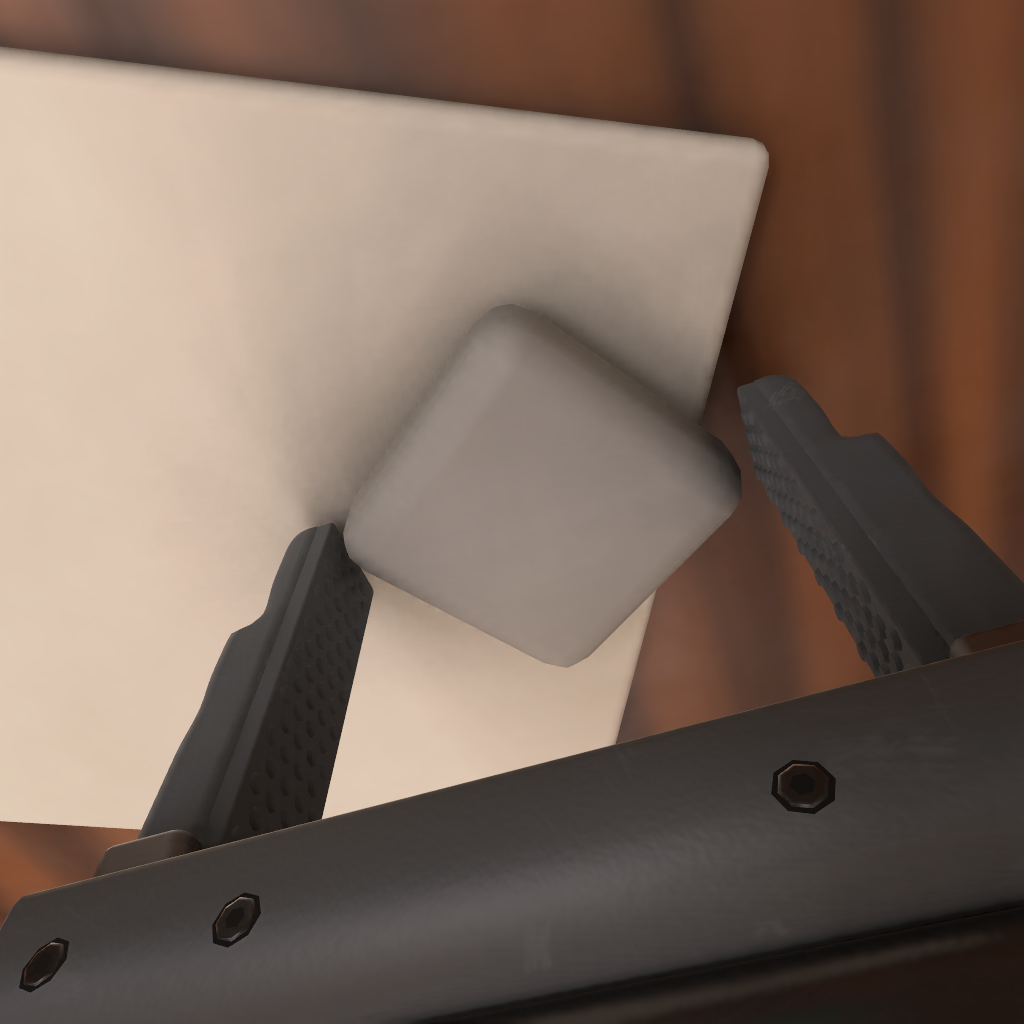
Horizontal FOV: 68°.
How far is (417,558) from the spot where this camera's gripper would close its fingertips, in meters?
0.029

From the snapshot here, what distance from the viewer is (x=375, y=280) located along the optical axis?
0.136 meters

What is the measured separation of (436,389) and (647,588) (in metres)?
0.056

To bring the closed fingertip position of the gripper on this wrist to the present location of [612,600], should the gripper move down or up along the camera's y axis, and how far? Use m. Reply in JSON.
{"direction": "down", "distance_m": 0.021}

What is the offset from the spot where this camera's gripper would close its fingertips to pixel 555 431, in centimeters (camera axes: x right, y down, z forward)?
(0.2, -1.1, -2.6)

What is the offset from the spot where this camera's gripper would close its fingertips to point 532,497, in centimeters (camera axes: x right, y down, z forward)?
(-0.2, 0.1, -1.9)

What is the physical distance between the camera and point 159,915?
0.232ft

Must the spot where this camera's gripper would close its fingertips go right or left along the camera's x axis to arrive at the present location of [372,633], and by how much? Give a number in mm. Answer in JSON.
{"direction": "left", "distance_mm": 39}

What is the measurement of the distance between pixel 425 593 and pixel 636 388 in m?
0.056

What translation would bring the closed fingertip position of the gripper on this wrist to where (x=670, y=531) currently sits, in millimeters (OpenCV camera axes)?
(24, 7, -15)

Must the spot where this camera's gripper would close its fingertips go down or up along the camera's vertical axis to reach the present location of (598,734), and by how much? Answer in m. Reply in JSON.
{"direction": "down", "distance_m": 0.062}

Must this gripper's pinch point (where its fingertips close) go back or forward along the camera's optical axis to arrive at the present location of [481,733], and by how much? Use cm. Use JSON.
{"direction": "forward", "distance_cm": 4.5}

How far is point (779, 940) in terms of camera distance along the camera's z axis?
2.00 inches

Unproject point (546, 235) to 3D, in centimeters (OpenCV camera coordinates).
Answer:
(0.6, -4.9, 13.2)

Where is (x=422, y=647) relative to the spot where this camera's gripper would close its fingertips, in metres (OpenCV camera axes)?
(-0.028, 0.036, 0.029)

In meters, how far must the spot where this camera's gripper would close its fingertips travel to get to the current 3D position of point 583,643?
0.032

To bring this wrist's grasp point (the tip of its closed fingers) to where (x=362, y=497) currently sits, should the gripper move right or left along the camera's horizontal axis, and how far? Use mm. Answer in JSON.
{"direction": "left", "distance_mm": 34}

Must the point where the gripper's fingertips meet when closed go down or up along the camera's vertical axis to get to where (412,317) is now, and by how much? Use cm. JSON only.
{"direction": "up", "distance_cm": 3.3}

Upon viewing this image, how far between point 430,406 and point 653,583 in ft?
0.181

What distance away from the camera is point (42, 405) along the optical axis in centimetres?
14.9
